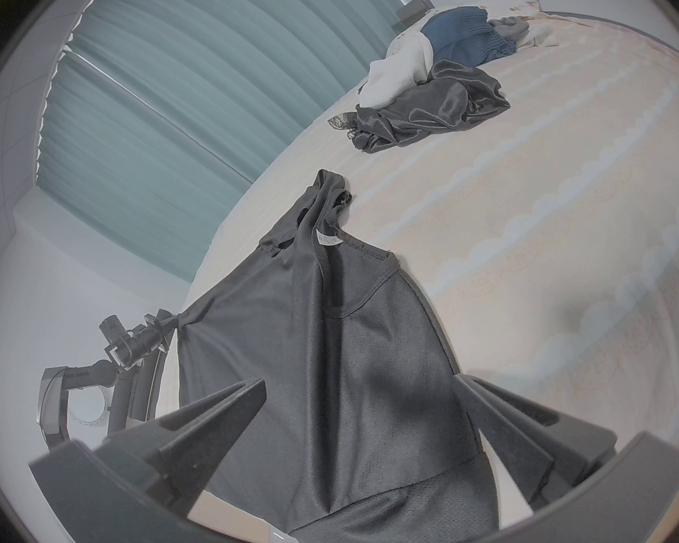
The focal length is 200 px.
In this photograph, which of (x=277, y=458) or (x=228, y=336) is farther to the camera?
(x=228, y=336)

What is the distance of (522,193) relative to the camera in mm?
110

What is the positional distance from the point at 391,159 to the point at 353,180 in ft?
0.21

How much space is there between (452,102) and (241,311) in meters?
0.41

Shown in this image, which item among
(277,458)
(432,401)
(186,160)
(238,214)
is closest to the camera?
(432,401)

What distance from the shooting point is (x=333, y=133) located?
0.52m

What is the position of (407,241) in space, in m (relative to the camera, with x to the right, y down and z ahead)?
(0.057, -0.025, 0.166)

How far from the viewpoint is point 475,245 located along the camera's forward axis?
12.2 centimetres

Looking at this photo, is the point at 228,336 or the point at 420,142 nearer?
the point at 420,142

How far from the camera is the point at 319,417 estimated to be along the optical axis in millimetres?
124

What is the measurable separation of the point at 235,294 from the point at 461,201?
0.39 m

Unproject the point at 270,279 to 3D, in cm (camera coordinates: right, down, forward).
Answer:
(-10.3, 1.2, 29.9)

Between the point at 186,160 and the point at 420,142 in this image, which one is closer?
the point at 420,142

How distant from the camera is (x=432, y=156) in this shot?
0.20 meters

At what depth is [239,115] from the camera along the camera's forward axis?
3.851ft

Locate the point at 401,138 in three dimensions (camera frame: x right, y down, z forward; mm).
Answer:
(81, -181, 241)

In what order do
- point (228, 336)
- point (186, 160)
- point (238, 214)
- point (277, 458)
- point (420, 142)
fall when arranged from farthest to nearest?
1. point (186, 160)
2. point (238, 214)
3. point (228, 336)
4. point (420, 142)
5. point (277, 458)

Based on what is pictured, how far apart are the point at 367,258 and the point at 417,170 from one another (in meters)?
0.12

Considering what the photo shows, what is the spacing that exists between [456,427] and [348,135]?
1.336 ft

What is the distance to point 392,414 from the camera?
102 millimetres

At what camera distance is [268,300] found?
0.903 ft

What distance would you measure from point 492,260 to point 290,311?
0.643ft

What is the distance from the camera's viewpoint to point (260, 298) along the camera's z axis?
29.5 cm
